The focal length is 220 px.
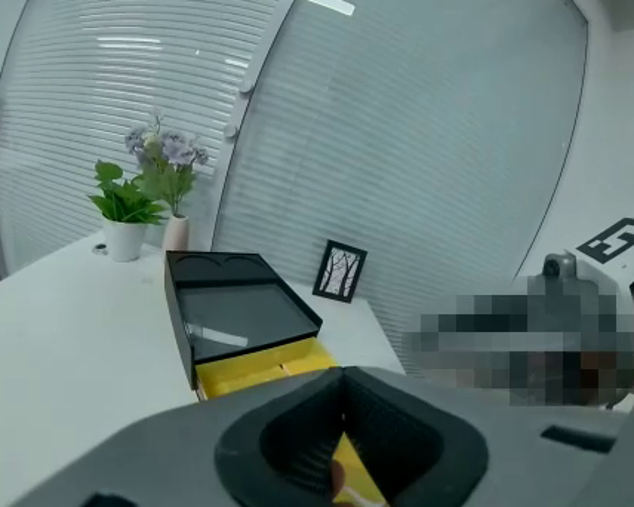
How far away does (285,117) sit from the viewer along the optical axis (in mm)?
493

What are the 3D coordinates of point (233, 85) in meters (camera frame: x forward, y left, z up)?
(0.446, 0.203, 0.394)

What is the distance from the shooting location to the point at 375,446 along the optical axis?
72mm

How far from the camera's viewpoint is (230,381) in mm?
276

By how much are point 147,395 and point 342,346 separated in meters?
0.345

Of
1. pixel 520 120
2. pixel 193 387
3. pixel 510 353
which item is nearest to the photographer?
pixel 510 353

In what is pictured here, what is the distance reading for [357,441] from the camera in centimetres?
8.6

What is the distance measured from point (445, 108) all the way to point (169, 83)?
0.719 meters

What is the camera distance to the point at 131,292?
14.15 inches

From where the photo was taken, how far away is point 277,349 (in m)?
0.315

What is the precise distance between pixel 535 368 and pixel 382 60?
0.672 metres

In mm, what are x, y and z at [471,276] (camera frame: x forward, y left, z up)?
(683, -546, -80)

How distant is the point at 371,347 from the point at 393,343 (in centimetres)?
35.3

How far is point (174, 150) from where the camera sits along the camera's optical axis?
14.20 inches

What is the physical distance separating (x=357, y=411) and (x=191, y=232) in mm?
586

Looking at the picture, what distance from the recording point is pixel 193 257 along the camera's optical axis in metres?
0.410

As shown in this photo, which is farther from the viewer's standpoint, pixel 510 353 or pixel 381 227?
pixel 381 227

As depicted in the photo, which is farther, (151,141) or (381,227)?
(381,227)

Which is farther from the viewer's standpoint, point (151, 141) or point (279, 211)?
point (279, 211)

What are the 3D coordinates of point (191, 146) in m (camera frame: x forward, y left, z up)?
(0.395, 0.250, 0.212)

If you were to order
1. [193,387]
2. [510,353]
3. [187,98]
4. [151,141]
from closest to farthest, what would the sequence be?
[510,353]
[193,387]
[151,141]
[187,98]

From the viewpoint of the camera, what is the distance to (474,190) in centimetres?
58.1

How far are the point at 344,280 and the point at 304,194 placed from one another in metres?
0.251
